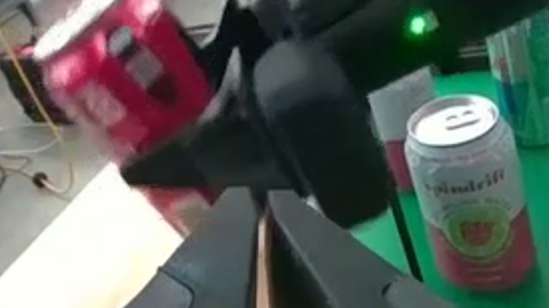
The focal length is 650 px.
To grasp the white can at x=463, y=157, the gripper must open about 2.4 inches.
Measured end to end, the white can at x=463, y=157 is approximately 5.1 inches.
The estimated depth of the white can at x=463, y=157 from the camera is 15.2 inches.
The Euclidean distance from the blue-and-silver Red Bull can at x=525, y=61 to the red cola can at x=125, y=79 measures 14.9 inches.
